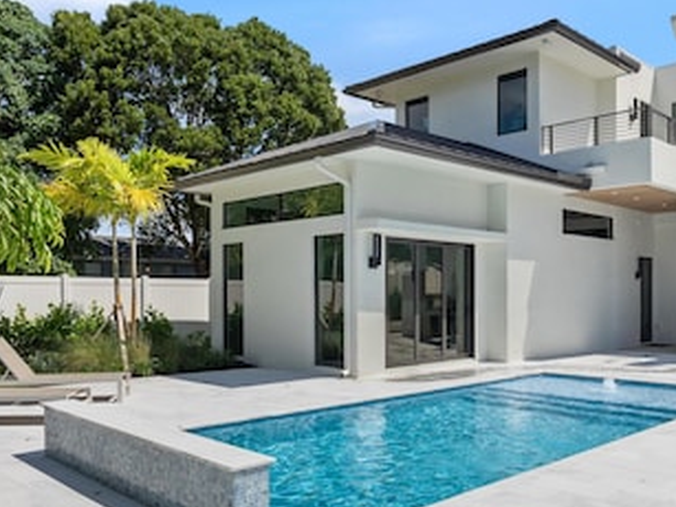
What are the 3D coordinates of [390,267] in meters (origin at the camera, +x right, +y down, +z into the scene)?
(1.10, 0.28, 14.45)

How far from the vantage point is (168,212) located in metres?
25.4

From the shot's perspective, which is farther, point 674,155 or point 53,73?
point 53,73

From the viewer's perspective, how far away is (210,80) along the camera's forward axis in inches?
985

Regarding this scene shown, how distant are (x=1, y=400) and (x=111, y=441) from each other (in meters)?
3.91

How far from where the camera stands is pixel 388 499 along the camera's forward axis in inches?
279

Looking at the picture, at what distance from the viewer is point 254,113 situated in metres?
25.1

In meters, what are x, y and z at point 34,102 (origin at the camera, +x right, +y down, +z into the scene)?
(-10.02, -5.03, 24.52)

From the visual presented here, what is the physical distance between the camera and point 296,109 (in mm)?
25764

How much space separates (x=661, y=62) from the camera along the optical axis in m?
21.5

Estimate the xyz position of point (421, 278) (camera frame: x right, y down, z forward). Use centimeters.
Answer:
(181, 53, 1511)

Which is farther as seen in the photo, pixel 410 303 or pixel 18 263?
pixel 410 303

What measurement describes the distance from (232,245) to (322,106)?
1103cm

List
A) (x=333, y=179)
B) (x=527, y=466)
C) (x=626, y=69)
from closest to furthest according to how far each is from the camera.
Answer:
(x=527, y=466) → (x=333, y=179) → (x=626, y=69)

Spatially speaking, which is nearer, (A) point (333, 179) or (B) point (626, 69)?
(A) point (333, 179)

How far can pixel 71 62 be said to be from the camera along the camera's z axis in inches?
953

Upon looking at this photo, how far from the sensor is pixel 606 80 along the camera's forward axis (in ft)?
64.5

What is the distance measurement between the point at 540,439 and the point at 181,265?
22576 mm

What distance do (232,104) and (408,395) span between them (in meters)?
15.8

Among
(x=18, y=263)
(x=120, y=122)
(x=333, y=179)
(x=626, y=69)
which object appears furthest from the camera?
(x=120, y=122)

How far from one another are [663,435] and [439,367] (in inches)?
288

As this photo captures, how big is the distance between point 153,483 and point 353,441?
3780mm

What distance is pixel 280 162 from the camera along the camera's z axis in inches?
552
